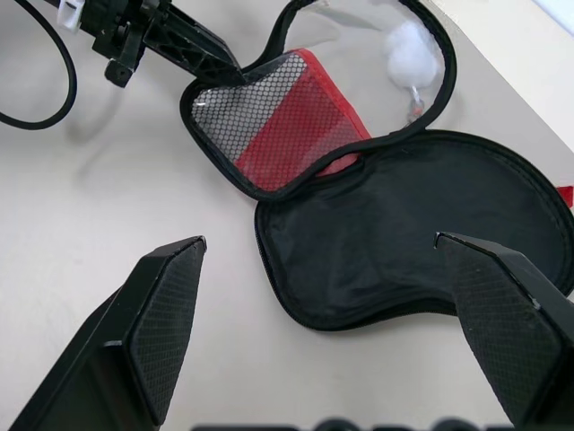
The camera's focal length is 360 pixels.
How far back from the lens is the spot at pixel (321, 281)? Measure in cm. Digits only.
23.1
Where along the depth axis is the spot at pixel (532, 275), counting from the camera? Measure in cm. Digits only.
7.1
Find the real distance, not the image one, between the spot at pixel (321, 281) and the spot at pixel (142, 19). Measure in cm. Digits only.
19.0
